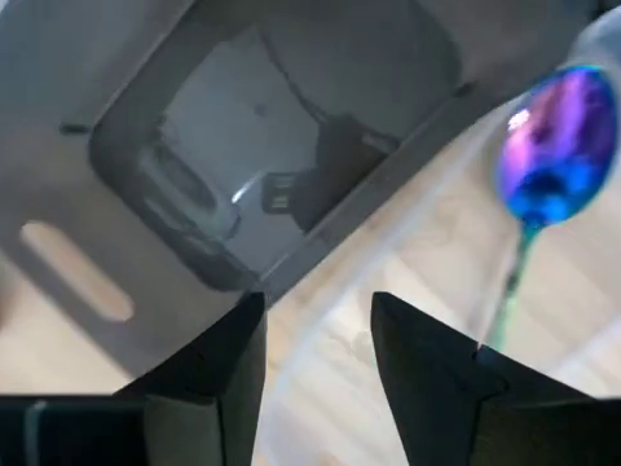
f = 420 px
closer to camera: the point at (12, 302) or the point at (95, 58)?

It's the point at (95, 58).

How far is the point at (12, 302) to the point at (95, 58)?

16.2 cm or so.

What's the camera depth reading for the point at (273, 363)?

Estimated at 23.8 cm.

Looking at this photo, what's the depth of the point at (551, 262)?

I'd estimate 21.3 cm.

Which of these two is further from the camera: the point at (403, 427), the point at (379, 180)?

I think the point at (379, 180).

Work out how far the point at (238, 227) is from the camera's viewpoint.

Roughly 22.3 cm.

